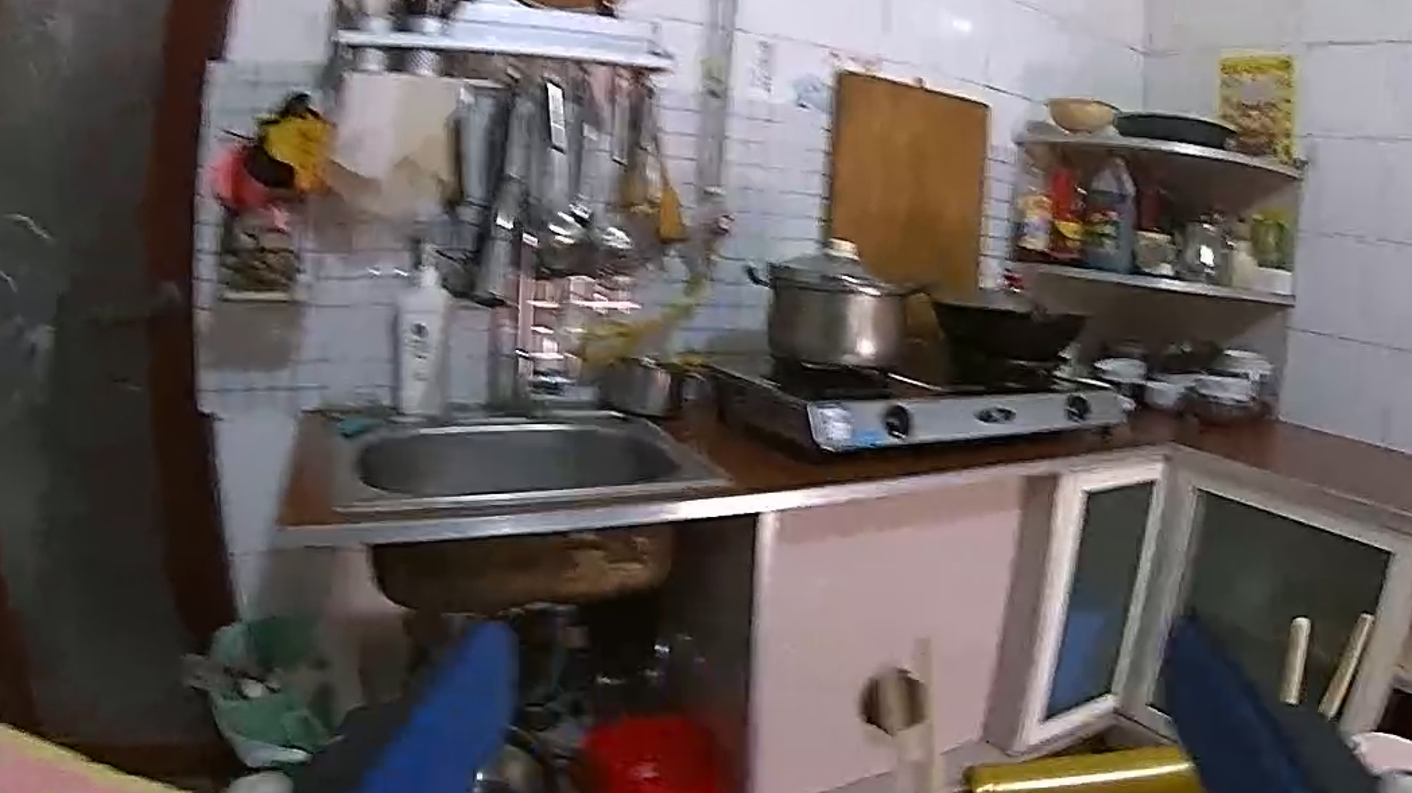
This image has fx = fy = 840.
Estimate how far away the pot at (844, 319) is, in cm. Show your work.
Real size ≈ 25.7 cm
Edge pixels: (768, 328), (918, 287)
Apparent size = sqrt((918 - 768)^2 + (328 - 287)^2) = 156 px
Depth = focal length * real size / apparent size = 840 * 25.7 / 156 = 138.4 cm
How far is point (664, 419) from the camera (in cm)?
141.4
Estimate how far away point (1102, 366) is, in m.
2.073
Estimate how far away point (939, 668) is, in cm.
142.1
